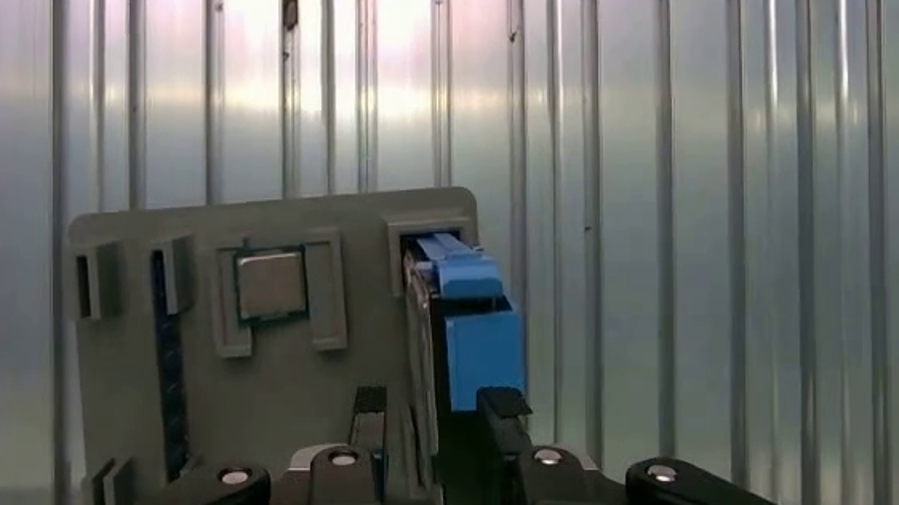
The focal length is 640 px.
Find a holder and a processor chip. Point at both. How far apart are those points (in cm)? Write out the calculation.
Holder: at (120, 385), depth: about 31.8 cm
Processor chip: at (272, 286), depth: about 31.3 cm
Gap across the image: about 9.4 cm
Depth gap = 31.8 - 31.3 = 0.5 cm
Straight-line distance = sqrt(gap across the image^2 + depth gap^2) = sqrt(9.4^2 + 0.5^2) = 9.4 cm
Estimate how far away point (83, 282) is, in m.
0.30
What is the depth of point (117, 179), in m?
0.33
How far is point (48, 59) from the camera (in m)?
0.33
